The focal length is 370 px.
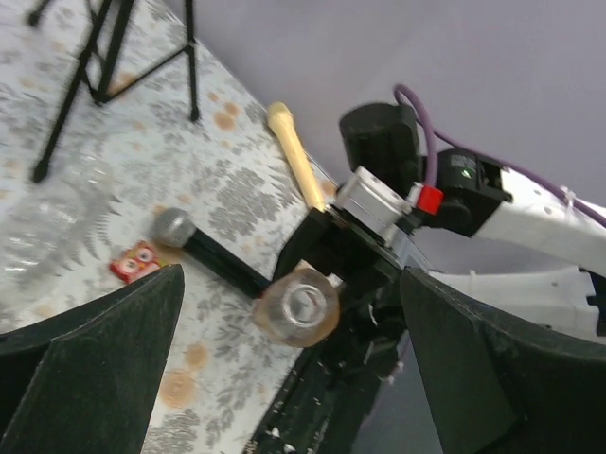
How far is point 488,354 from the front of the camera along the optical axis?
82mm

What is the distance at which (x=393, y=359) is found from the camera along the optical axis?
635 mm

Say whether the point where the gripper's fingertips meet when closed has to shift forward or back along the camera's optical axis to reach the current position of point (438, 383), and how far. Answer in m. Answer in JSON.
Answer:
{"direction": "back", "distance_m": 0.038}

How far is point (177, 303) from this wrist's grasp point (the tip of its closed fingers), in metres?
0.046

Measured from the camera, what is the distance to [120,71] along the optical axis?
576 mm

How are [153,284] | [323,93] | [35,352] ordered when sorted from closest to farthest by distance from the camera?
[35,352] < [153,284] < [323,93]

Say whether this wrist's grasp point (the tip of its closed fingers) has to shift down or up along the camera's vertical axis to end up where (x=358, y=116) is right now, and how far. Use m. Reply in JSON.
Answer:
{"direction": "up", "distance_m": 0.126}

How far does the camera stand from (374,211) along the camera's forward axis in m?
0.275

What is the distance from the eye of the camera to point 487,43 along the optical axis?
1.829 feet

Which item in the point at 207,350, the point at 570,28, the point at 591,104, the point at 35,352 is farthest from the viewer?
the point at 591,104

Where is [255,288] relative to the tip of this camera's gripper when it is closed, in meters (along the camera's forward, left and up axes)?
(0.358, 0.054, -0.062)

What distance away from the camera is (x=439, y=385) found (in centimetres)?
11.0

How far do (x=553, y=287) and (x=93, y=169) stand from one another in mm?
587

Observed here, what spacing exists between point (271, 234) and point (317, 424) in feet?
0.943

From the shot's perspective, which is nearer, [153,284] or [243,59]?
[153,284]

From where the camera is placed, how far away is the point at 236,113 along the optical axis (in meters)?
0.688

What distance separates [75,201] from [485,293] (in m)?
0.520

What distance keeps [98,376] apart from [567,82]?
0.681 metres

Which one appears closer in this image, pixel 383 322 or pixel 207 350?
pixel 207 350

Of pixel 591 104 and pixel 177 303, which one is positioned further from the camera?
pixel 591 104

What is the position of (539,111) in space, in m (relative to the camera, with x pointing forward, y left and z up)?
(0.575, -0.382, 0.187)

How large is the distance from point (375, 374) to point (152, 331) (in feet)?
1.802

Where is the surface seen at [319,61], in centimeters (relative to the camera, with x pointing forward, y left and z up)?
(68.7, -4.5, 31.3)

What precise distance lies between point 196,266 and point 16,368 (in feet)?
1.479

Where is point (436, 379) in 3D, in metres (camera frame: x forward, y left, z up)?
(0.113, -0.043, -0.046)

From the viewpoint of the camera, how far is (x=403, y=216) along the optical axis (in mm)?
278

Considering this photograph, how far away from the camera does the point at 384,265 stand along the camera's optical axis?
32.2 centimetres
